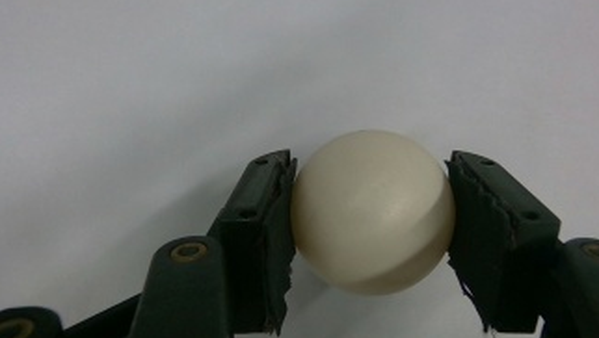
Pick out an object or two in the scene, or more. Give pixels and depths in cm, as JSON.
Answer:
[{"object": "cream-white ball", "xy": [372, 210], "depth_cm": 7.4}]

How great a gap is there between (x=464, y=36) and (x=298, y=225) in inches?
4.70

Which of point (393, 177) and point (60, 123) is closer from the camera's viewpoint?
point (393, 177)

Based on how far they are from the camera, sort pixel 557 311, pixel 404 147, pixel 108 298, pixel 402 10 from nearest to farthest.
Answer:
pixel 557 311 < pixel 404 147 < pixel 108 298 < pixel 402 10

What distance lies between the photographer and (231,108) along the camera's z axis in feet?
0.496

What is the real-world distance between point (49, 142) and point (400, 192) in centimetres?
13.0

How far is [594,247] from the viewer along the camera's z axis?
2.30 inches

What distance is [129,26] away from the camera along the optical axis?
0.524ft

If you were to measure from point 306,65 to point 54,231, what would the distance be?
0.104 m

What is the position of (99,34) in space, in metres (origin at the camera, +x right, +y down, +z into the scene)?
(-0.075, -0.051, 0.159)

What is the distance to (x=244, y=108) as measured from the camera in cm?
15.1

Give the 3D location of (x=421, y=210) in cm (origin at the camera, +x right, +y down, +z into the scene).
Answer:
(2.3, 0.8, 7.5)

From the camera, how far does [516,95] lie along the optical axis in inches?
5.95

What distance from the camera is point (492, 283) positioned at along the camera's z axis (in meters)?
0.066

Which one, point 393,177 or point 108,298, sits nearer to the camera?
point 393,177

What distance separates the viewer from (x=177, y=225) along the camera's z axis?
14.1 cm

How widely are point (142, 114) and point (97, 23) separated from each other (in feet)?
0.138

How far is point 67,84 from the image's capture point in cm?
15.4
